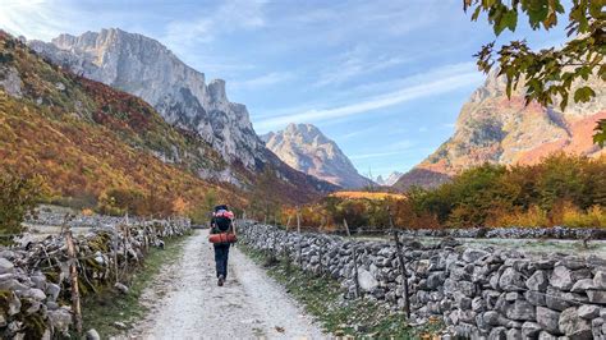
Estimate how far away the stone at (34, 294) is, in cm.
646.9
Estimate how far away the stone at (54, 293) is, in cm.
727.0
